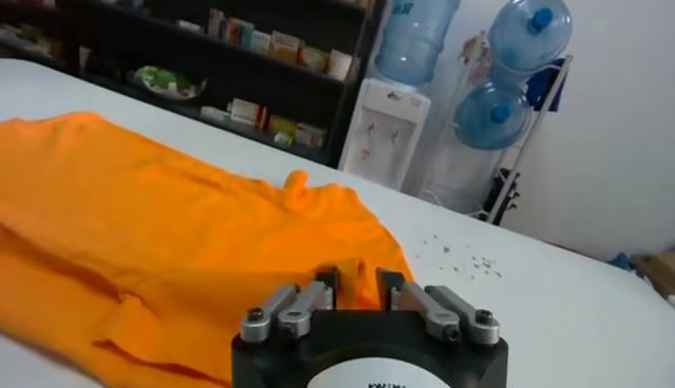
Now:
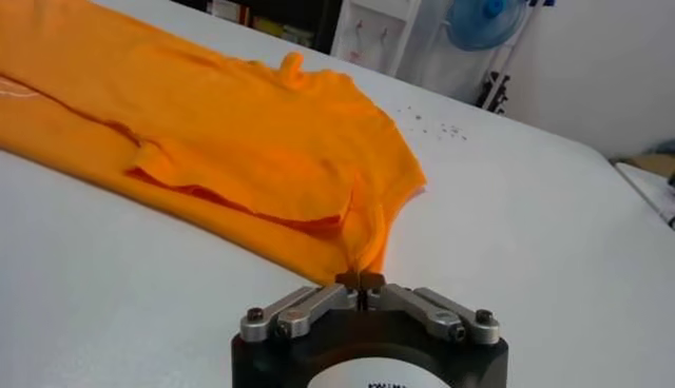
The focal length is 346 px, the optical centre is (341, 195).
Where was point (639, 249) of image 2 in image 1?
out of view
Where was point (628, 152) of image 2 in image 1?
[649, 248]
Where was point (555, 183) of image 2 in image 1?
[612, 336]
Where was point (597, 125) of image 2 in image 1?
[613, 221]
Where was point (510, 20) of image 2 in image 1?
[517, 125]
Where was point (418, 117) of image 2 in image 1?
[446, 249]
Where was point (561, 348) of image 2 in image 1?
out of view
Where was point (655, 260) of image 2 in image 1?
out of view
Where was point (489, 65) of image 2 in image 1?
[499, 162]
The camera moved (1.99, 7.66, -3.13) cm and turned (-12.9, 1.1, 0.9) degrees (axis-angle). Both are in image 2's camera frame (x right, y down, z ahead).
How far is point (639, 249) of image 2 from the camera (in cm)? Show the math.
In image 1: out of view, so can't triangulate
Depth by eye ≈ 36.4 cm
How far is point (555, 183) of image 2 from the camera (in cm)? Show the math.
In image 1: (612, 336)
Lens distortion: small
Without the rotation = (612, 336) rotated by (12.9, -1.1, -0.9) degrees = (587, 246)
Shift in y = 246 − 183 = 63 px
Pixels from centre = 246 − 195 = 51 px
Depth = (focal length × move down − pixels from centre × move ahead) ÷ shift = (346 × 7.66 − 51 × (-3.13)) ÷ 63 = (2650.36 − (-159.63)) ÷ 63 = 2809.99 ÷ 63 = 44.6 cm
